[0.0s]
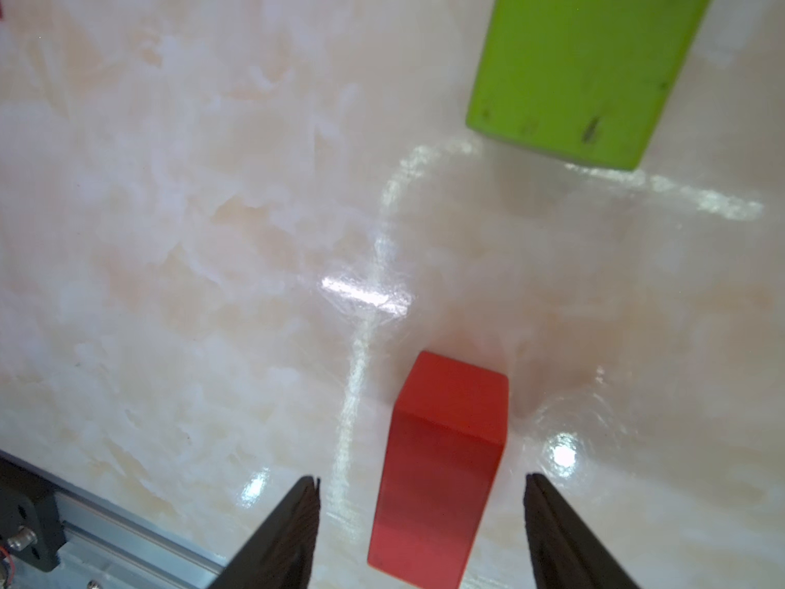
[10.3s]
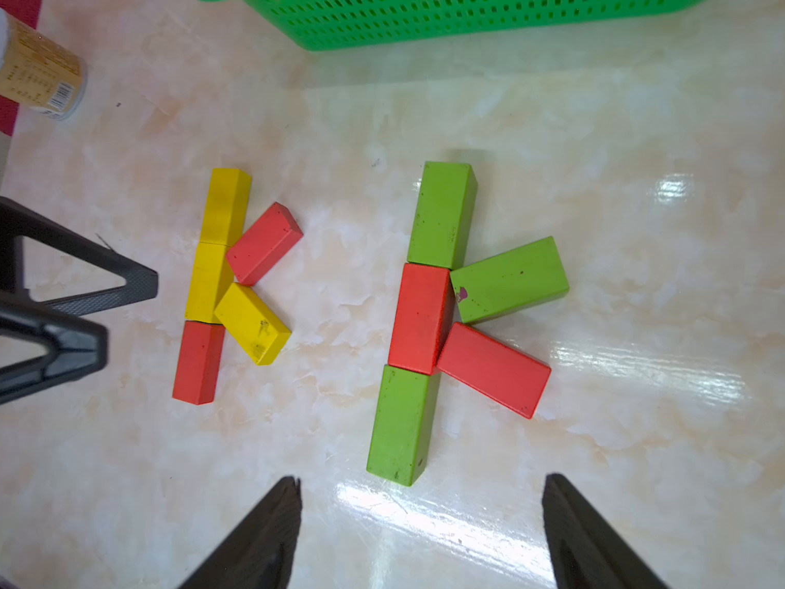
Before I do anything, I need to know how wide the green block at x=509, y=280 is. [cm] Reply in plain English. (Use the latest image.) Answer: The real width of the green block at x=509, y=280 is roughly 3.0 cm.
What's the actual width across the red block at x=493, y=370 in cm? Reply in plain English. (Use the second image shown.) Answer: The real width of the red block at x=493, y=370 is roughly 2.8 cm.
